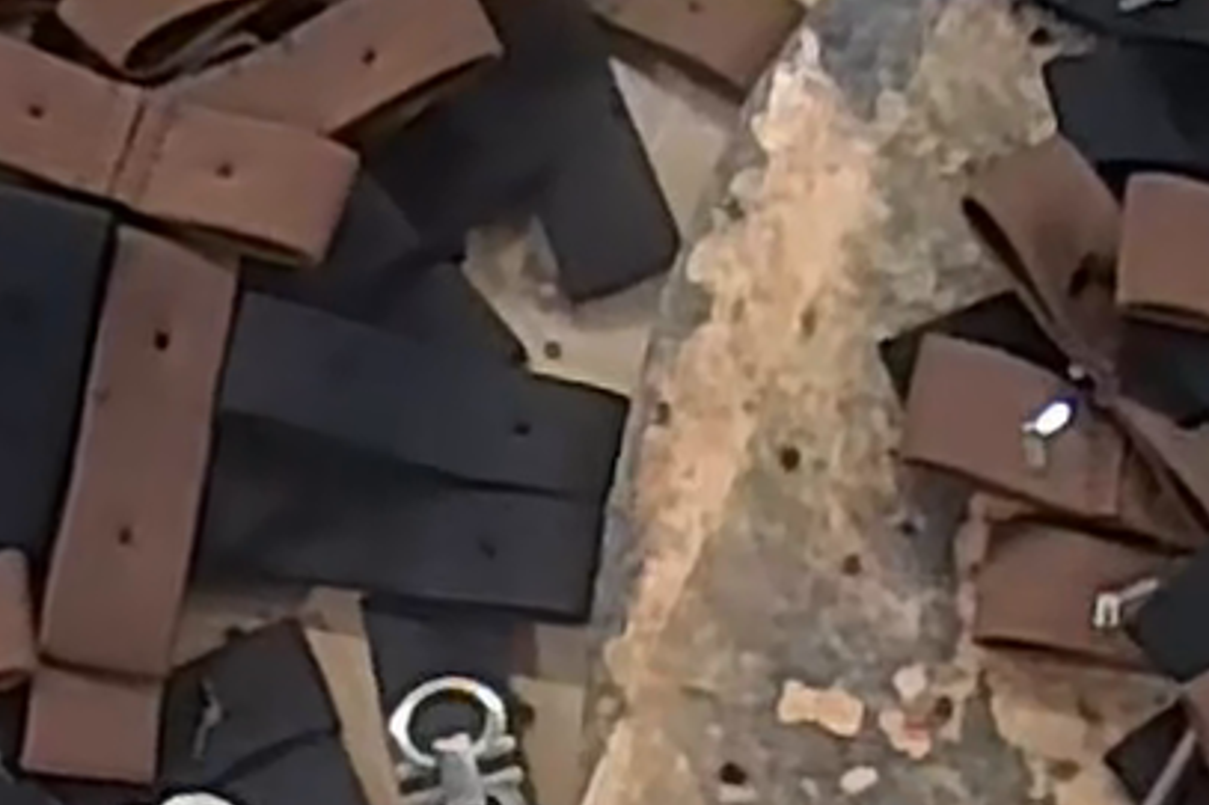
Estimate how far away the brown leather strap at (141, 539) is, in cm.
32.3
